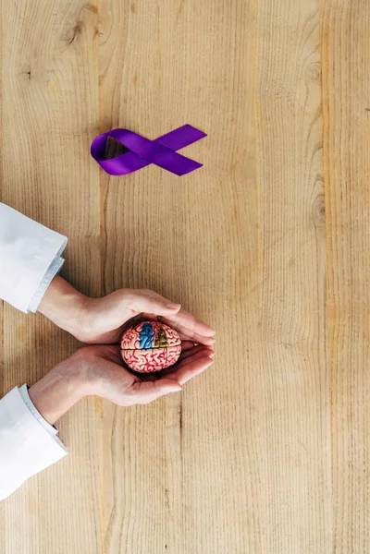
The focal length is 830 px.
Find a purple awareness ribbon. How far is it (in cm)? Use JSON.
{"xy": [148, 150], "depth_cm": 106.4}
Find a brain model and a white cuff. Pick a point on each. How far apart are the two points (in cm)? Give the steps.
Brain model: pixel (150, 346), depth ≈ 98.9 cm
White cuff: pixel (45, 283), depth ≈ 102.6 cm
Offset in the image plane ≈ 15.1 cm
Depth offset = 102.6 - 98.9 = 3.7 cm
Distance = √(offset in the image plane² + depth offset²) = √(15.1² + 3.7²) = 15.5 cm
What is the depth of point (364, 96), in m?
1.07
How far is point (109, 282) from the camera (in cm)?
106.9
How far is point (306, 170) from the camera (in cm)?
106.5
